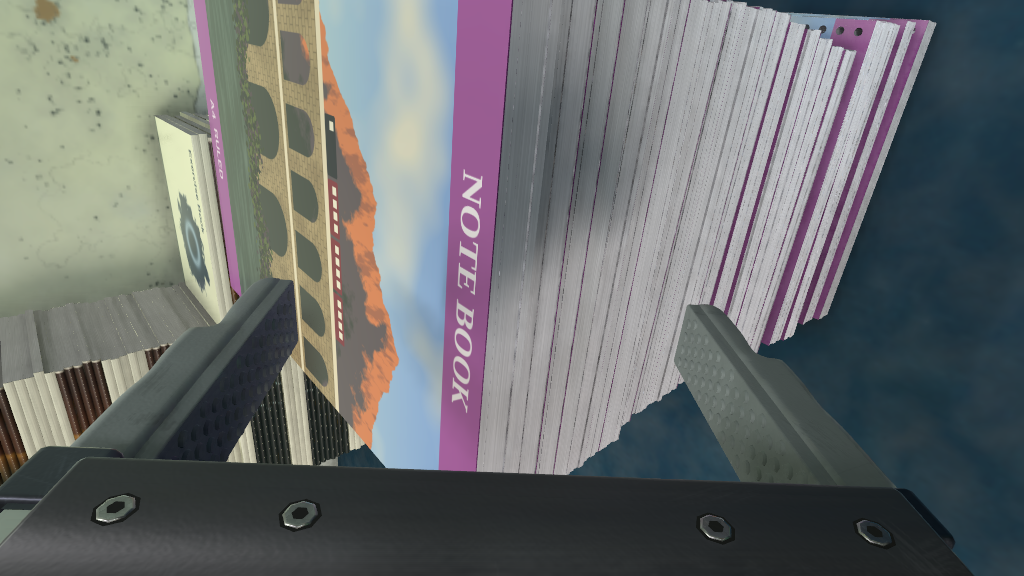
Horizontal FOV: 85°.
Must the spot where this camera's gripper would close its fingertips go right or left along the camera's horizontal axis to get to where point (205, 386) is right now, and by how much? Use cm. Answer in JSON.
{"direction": "left", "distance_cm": 5.3}

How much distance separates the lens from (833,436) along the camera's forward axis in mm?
110

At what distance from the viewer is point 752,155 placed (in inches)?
11.67

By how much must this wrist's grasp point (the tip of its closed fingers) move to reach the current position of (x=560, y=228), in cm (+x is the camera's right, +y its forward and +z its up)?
(2.1, 1.5, 2.9)

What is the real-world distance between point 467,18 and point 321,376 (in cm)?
20.7

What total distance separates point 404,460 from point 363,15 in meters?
0.17

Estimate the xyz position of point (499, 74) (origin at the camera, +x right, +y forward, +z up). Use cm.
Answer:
(-0.3, 14.1, 5.4)

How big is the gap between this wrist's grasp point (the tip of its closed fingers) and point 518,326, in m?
0.02

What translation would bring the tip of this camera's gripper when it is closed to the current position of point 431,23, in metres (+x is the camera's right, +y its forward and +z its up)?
(-0.017, -0.005, 0.084)

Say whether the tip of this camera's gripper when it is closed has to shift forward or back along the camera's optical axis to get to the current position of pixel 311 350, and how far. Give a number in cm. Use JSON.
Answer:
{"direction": "forward", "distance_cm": 13.3}

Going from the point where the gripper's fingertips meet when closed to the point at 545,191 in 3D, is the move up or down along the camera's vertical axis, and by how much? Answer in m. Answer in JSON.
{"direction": "up", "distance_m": 0.039}

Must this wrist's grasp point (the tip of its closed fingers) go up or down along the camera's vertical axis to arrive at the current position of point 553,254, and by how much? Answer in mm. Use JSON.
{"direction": "up", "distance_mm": 21}

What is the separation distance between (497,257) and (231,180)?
0.25m

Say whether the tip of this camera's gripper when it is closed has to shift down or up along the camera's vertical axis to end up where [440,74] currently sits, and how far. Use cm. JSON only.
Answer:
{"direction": "up", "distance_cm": 7.1}

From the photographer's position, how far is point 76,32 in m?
0.77

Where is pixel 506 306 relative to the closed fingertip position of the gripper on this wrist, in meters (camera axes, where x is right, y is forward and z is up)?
(0.004, 0.009, 0.004)

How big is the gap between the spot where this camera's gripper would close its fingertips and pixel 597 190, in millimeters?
66

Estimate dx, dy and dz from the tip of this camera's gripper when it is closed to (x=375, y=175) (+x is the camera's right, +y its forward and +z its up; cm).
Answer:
(-4.3, 3.9, 5.0)

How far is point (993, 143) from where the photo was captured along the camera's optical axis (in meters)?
0.35

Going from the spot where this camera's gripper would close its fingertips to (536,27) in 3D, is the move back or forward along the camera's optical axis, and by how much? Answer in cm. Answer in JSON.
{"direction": "back", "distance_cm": 2.3}
